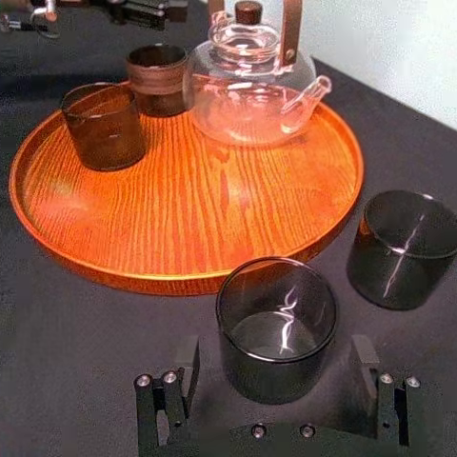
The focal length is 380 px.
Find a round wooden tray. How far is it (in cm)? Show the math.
Position in the image: (163, 226)
Opposite edges: (14, 206), (357, 196)
Size in the image = √((357 − 14)² + (206 − 196)²) = 343 px
Real size ≈ 28.5 cm
Distance from the camera = focal length × real size ÷ size in the image = 380 × 28.5 ÷ 343 = 31.6 cm
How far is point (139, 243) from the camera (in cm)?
29.7
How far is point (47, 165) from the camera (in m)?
0.36
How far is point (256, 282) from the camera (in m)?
0.23
